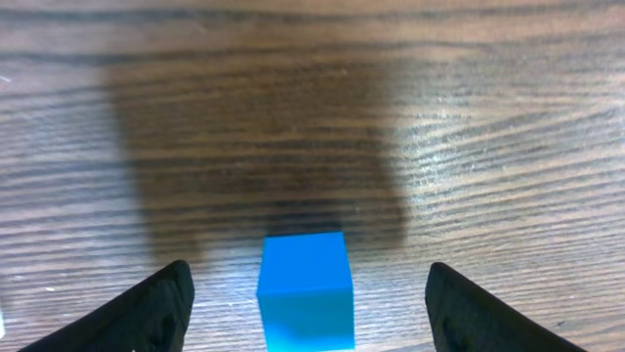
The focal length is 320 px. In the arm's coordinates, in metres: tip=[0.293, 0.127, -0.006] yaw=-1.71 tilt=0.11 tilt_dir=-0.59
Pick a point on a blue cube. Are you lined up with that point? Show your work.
Blue cube: pixel (305, 287)
Spot straight below the gripper: (312, 277)
Error right in the picture ~ -0.003 m
Error up in the picture ~ 0.007 m, ignoring height (the point only appears below the landing spot because of the viewpoint)
Picture right, in the arm's axes = (cos(yaw), sin(yaw)) = (cos(-1.71), sin(-1.71)) = (-0.139, -0.990)
Picture up, in the arm's axes = (-sin(yaw), cos(yaw)) = (0.990, -0.139)
Move = error right * picture right + error up * picture up = -0.003 * (-0.139, -0.990) + 0.007 * (0.990, -0.139) = (0.007, 0.002) m
New position = tip + move = (0.293, 0.127) + (0.007, 0.002) = (0.300, 0.129) m
Length of the move = sqrt(0.007**2 + 0.002**2) = 0.007 m
Lined up (within 0.02 m)? 0.007 < 0.02, so yes
